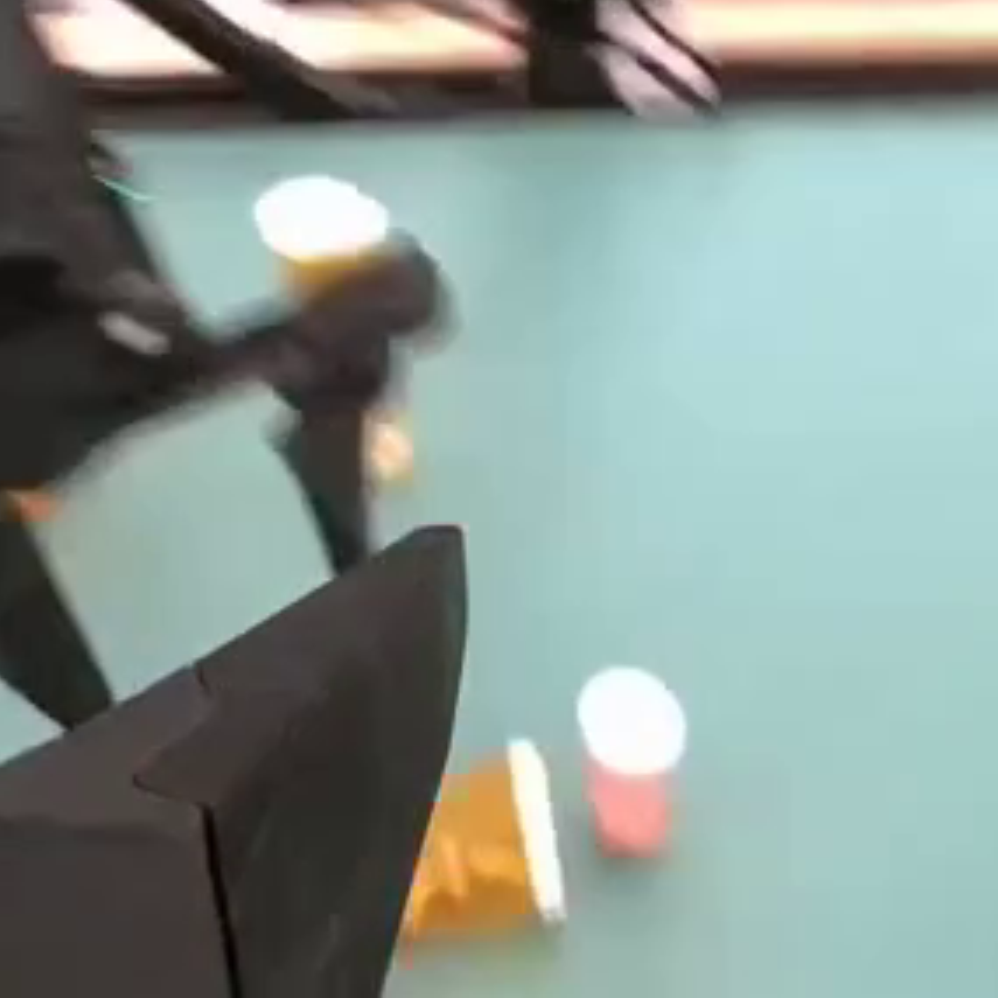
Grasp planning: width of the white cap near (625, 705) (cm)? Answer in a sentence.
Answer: It measures about 2.8 centimeters.
